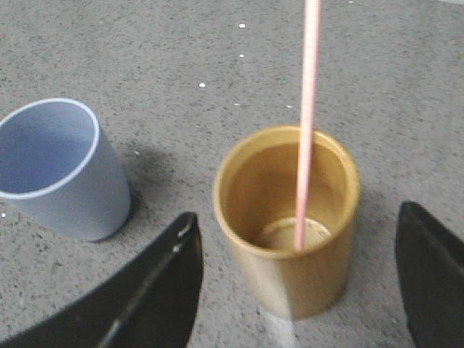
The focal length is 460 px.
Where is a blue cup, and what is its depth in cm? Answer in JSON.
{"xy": [73, 196], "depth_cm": 29.6}
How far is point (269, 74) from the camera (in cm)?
47.7
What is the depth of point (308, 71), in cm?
25.6
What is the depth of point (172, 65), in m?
0.490
